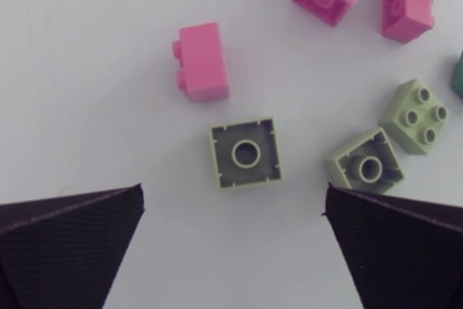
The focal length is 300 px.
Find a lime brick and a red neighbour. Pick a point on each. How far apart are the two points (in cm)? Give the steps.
Lime brick: at (246, 152), depth ≈ 14.2 cm
Red neighbour: at (203, 59), depth ≈ 13.3 cm
Gap across the image ≈ 4.8 cm
Depth gap = 14.2 - 13.3 = 0.9 cm
Distance = √(gap across the image² + depth gap²) = √(4.8² + 0.9²) = 4.9 cm
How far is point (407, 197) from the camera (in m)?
0.155
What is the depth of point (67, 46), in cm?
16.6
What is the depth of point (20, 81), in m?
0.164
